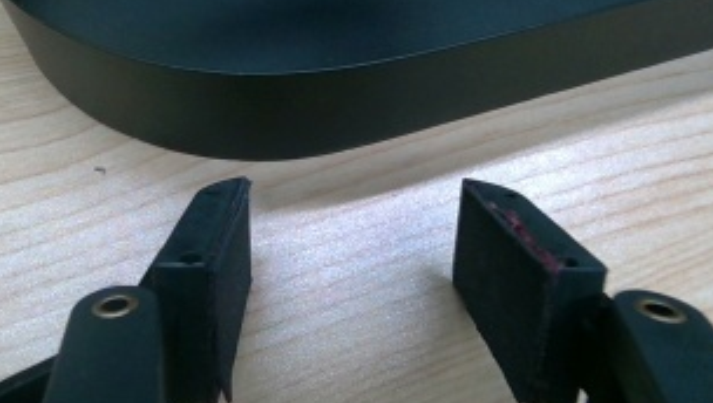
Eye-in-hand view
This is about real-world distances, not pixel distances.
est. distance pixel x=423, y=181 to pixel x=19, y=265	93 mm
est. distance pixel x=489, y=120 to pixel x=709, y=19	64 mm
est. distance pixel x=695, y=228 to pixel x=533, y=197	38 mm
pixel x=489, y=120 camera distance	137 mm
